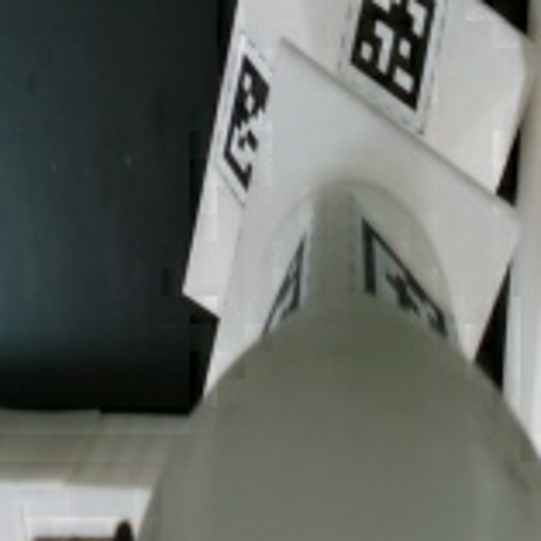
the spot at pixel (463, 77)/the spot at pixel (146, 239) closer to camera - the spot at pixel (463, 77)
depth reading for the spot at pixel (1, 63) - 194 mm
camera depth of the spot at pixel (208, 163) - 178 mm
Distance (the spot at pixel (463, 77), the spot at pixel (156, 180)) - 104 mm
